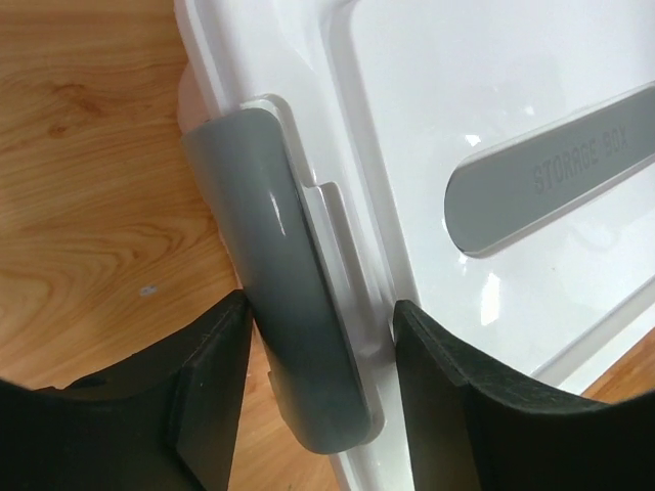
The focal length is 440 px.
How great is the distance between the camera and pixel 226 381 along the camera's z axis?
0.366 feet

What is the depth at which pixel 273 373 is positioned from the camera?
0.469 feet

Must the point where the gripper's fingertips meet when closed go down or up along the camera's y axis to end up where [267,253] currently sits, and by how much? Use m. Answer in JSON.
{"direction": "up", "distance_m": 0.018}

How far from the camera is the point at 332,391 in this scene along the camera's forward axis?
0.135 metres

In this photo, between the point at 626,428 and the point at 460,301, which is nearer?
the point at 626,428

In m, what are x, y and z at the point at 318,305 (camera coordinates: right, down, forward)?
(-0.003, 0.017, 0.129)

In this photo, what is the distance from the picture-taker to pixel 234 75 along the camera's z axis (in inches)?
4.52

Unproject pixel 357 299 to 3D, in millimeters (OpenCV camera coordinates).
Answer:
(9, 16, 135)

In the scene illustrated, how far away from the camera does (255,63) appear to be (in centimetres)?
11.6

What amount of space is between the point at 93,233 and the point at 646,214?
28.4cm

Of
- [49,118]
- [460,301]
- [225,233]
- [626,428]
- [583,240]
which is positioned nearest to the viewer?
[626,428]

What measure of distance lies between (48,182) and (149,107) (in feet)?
0.215

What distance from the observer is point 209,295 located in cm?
26.7

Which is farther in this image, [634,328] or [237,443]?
[237,443]

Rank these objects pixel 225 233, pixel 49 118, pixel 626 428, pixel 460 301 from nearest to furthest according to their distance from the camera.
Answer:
1. pixel 626 428
2. pixel 225 233
3. pixel 460 301
4. pixel 49 118

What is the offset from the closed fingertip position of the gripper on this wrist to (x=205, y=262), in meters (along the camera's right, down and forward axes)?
(-0.072, -0.010, 0.115)

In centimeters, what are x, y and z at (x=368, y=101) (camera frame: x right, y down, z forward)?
(1.2, -4.3, 13.2)

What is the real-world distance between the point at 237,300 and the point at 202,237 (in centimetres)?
14.0

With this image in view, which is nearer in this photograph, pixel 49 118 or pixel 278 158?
pixel 278 158

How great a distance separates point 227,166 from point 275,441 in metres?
0.236

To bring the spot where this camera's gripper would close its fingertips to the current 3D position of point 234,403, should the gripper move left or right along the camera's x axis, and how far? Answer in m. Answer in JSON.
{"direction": "left", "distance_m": 0.024}

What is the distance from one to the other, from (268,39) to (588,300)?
0.175m

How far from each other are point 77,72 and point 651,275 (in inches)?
12.38

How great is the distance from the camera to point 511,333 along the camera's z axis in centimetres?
17.2

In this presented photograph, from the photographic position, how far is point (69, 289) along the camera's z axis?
0.750 ft

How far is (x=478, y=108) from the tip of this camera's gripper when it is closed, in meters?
0.087

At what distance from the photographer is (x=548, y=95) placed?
0.173 m
